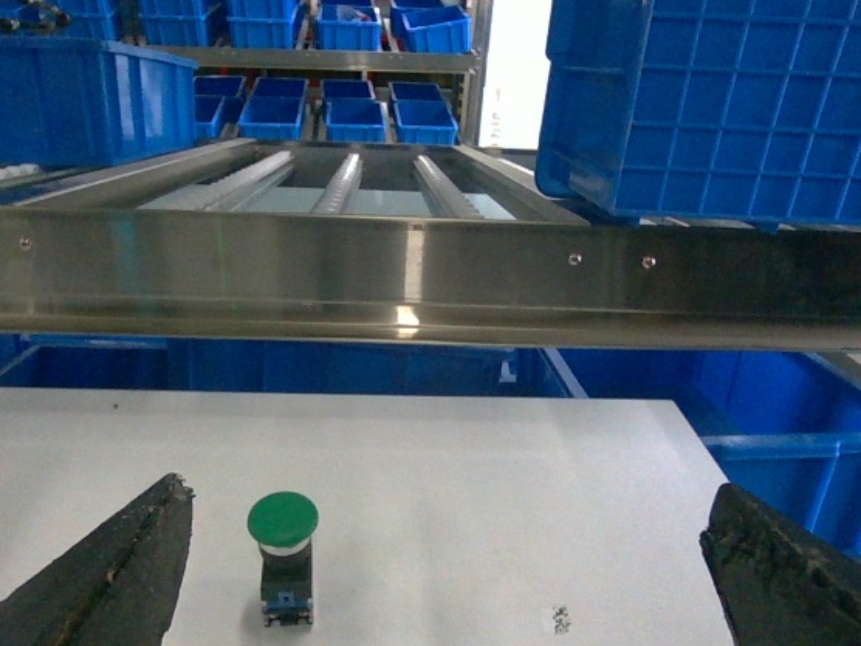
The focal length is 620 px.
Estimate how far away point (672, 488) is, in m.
0.479
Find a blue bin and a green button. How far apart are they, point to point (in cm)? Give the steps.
Blue bin: at (72, 104), depth: about 88.0 cm
Green button: at (281, 518), depth: about 33.2 cm
Difference across the image: about 59.4 cm
Depth difference = 88.0 - 33.2 = 54.8 cm
Straight-line distance = sqrt(difference across the image^2 + depth difference^2) = sqrt(59.4^2 + 54.8^2) = 80.8 cm
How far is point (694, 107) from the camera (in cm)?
40.9
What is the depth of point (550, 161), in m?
0.563
